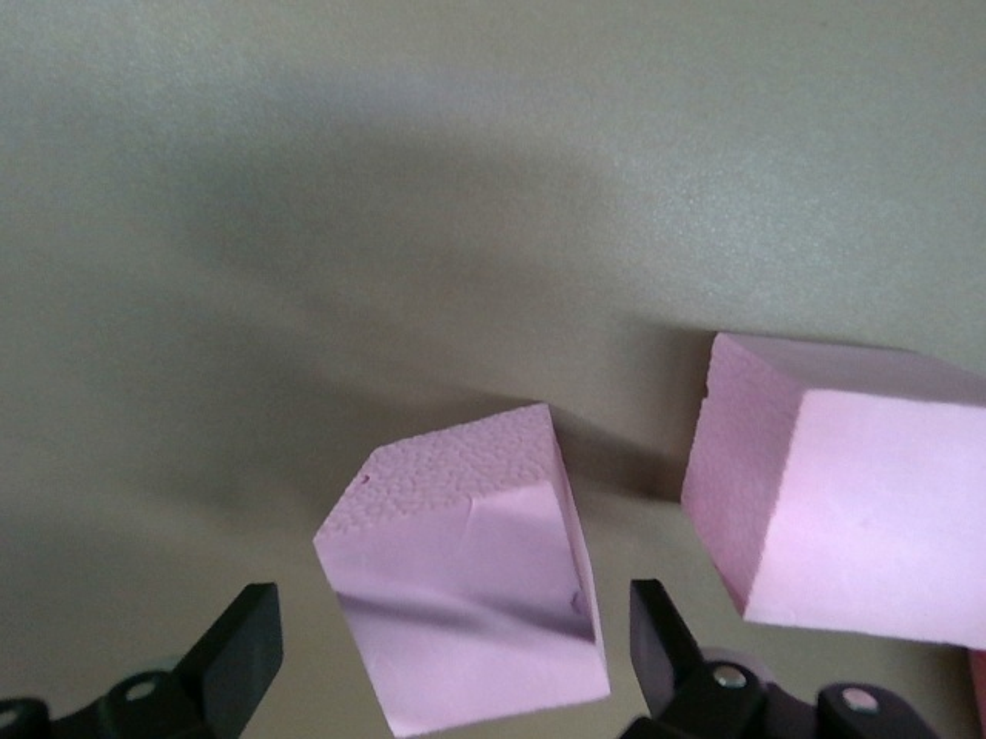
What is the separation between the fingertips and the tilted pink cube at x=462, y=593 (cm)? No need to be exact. 3 centimetres in a straight line.
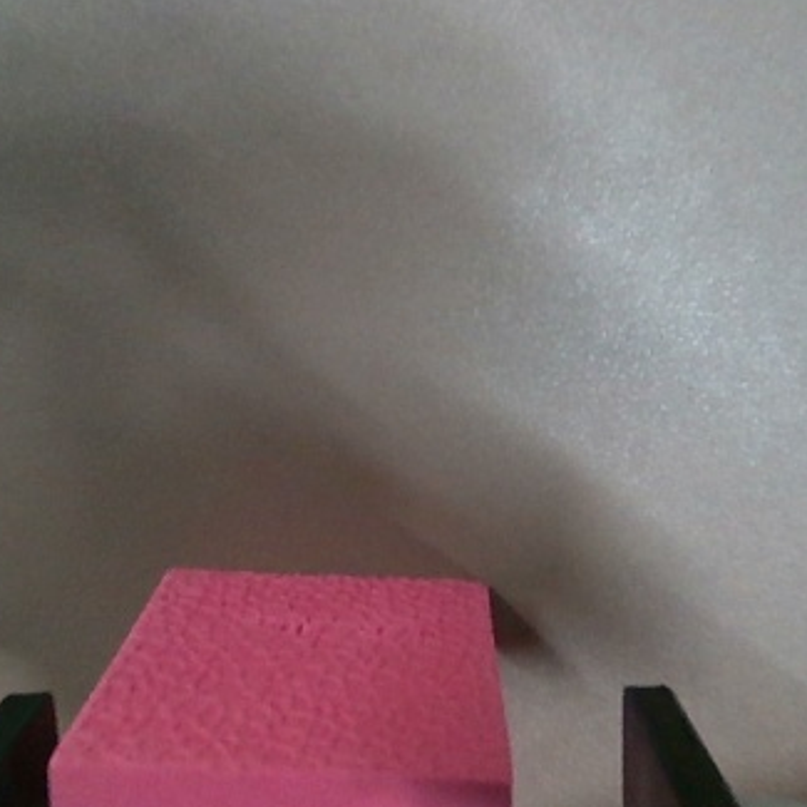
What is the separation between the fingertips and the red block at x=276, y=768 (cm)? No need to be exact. 5 centimetres in a straight line.
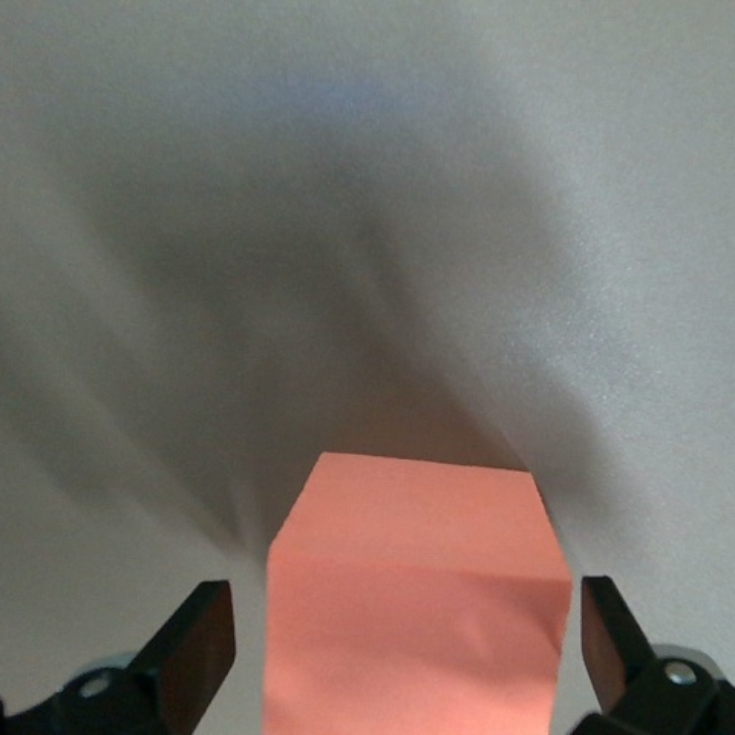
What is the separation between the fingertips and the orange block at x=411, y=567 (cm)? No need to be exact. 5 centimetres in a straight line.
